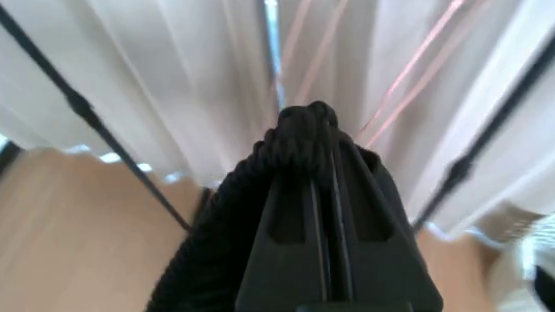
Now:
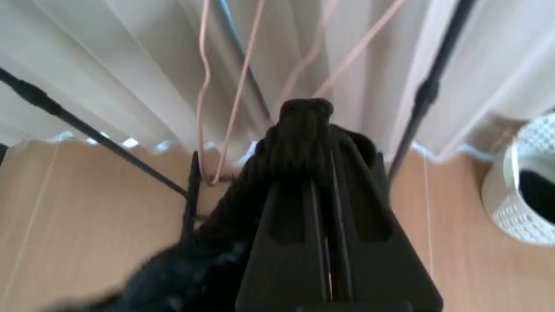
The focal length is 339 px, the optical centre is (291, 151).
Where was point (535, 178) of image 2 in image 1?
[544, 277]
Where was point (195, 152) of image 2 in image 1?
[206, 189]
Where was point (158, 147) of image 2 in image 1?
[168, 177]
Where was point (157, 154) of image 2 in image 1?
[166, 184]
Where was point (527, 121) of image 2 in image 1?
[541, 216]
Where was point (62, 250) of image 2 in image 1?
[48, 263]
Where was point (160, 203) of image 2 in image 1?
[159, 233]
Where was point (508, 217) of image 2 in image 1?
out of view
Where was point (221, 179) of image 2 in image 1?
hidden
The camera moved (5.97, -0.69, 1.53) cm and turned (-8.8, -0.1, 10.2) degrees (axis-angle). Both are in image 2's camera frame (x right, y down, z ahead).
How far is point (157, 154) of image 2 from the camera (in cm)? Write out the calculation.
Same point in image 1: (166, 184)
Lens distortion: small
Corrected for the turn = (166, 184) rotated by (8.8, 0.1, -10.2) degrees = (171, 153)
Shift in x = 171 - 157 = 14 px
Pixels from centre = 171 - 291 = -120 px
Depth = (focal length × move right - pixels from centre × move ahead) / shift = (339 × 5.97 - (-120) × 1.53) / 14 = (2023.83 - (-183.6)) / 14 = 2207.43 / 14 = 157.7 cm
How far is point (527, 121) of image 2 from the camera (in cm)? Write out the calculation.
Same point in image 1: (541, 216)
Lens distortion: small
Corrected for the turn = (541, 216) rotated by (8.8, 0.1, -10.2) degrees = (543, 119)
Shift in x = 543 - 527 = 16 px
Pixels from centre = 543 - 291 = 252 px
Depth = (focal length × move right - pixels from centre × move ahead) / shift = (339 × 5.97 - 252 × 1.53) / 16 = (2023.83 - 385.56) / 16 = 1638.27 / 16 = 102.4 cm
